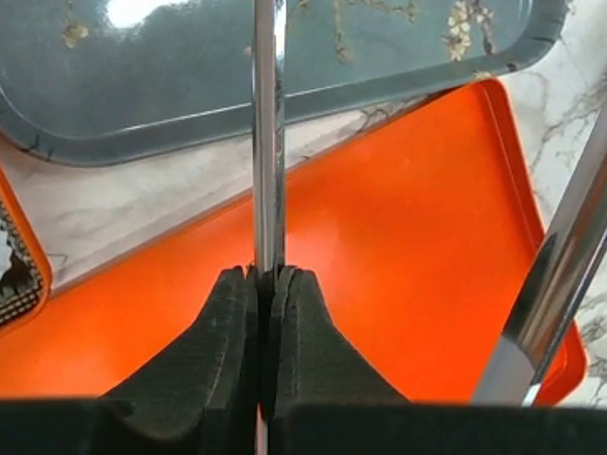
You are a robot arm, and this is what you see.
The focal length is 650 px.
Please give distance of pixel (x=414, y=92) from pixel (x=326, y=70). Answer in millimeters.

45 millimeters

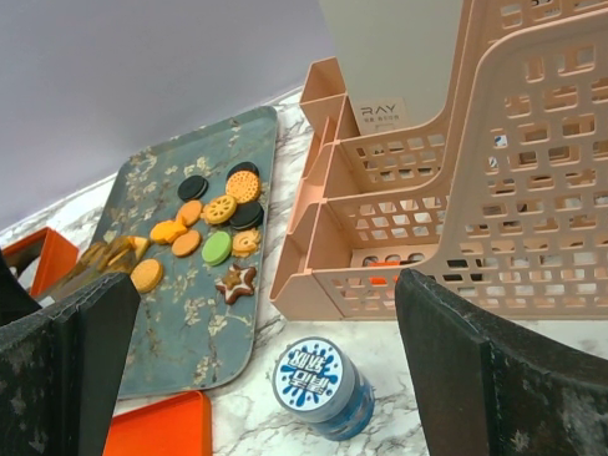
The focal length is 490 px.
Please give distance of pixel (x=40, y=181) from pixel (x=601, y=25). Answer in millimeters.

889 millimeters

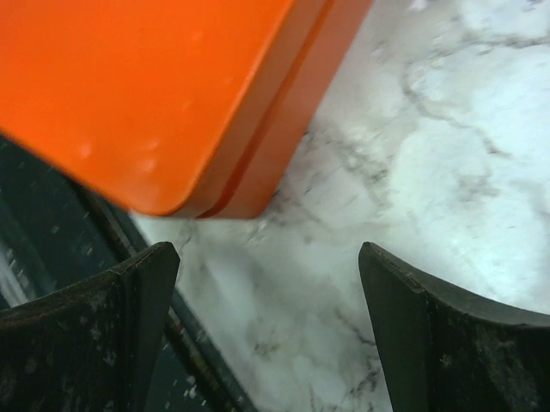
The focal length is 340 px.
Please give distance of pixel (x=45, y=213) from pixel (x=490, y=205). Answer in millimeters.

233 millimeters

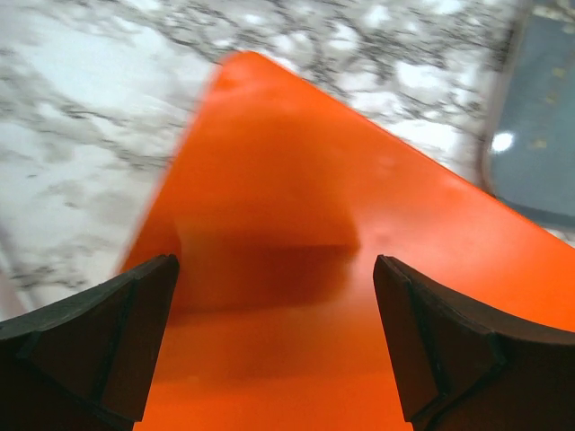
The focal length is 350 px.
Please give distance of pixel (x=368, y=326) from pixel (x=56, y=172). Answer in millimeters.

191 millimeters

